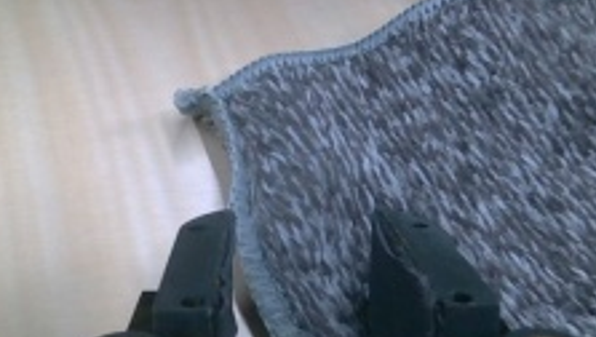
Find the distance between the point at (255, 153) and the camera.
0.118 m
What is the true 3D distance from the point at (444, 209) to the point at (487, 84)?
0.047 m
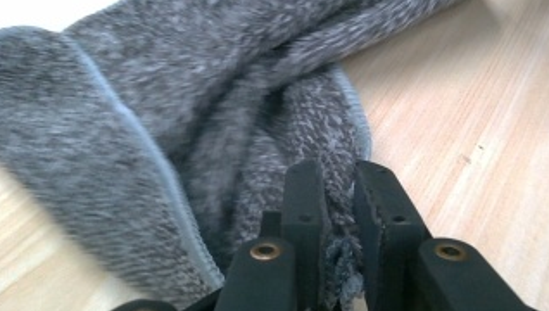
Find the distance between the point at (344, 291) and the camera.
0.095 m
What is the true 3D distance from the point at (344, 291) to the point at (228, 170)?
0.064 m
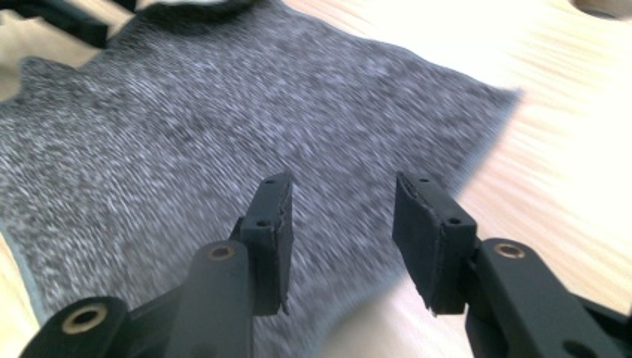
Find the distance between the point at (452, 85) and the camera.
0.219 m
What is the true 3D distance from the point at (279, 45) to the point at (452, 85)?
0.136 m
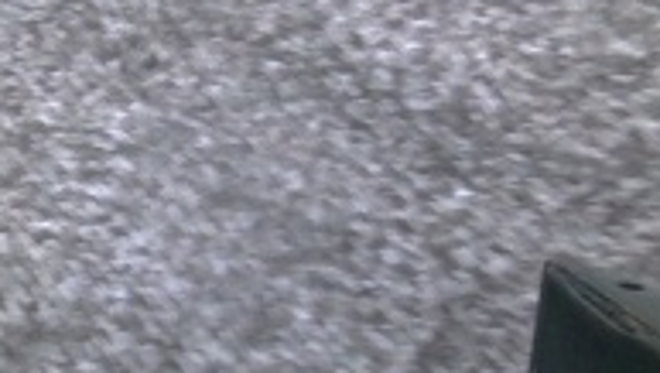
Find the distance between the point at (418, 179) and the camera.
0.160 m
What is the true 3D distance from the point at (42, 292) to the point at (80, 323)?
0.013 m
